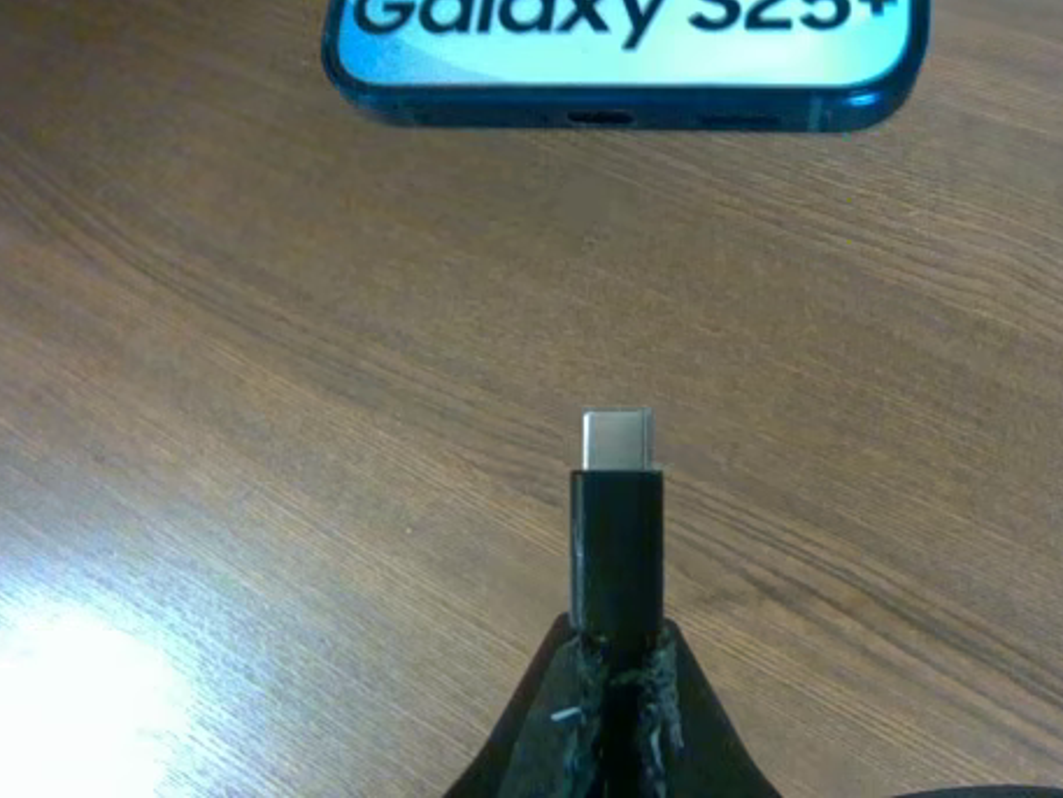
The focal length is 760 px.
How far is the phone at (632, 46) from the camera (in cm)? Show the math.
Physical span ~ 7.4 cm
Edges: (324, 46), (924, 46)
Span in pixels = 924 - 324 = 600 px
Distance = focal length * physical span / span in pixels = 760 * 7.4 / 600 = 9.4 cm
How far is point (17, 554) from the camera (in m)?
0.39
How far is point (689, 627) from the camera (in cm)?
32.6
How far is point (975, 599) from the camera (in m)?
0.31
